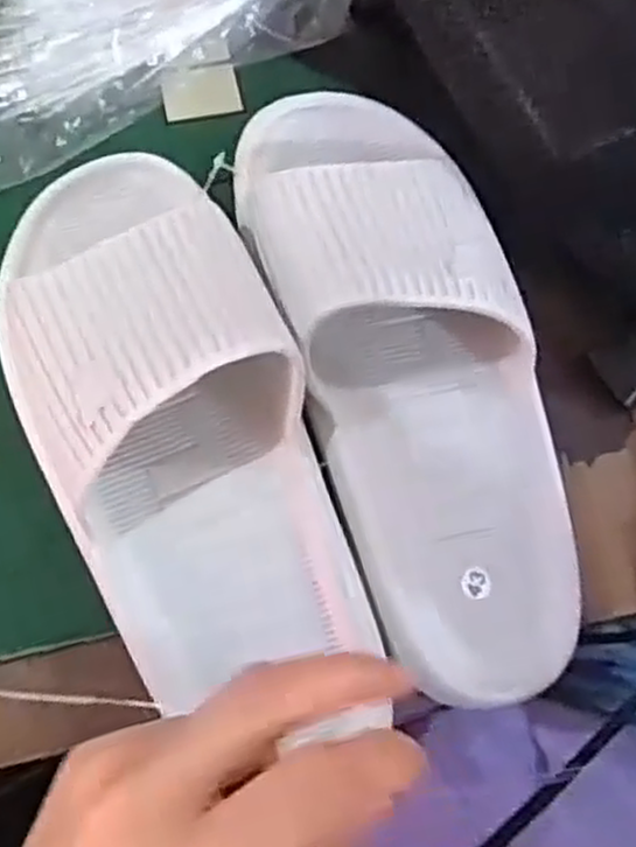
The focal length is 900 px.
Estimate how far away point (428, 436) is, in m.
0.345
